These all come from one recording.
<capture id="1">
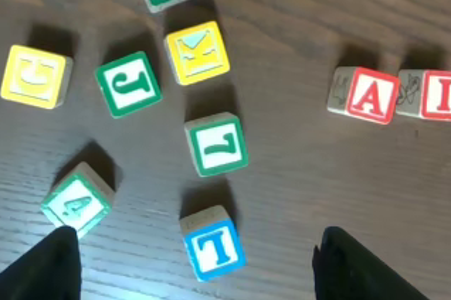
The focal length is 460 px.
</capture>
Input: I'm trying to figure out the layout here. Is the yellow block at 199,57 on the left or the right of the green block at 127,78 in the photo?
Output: right
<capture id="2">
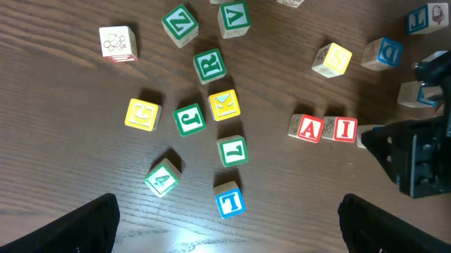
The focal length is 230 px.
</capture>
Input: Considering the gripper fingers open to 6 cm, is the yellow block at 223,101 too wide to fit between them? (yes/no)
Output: no
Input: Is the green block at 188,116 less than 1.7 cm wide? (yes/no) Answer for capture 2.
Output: no
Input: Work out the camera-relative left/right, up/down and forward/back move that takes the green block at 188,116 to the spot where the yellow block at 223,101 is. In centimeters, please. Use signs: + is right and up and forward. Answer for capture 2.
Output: (3.8, 1.8, 0.4)
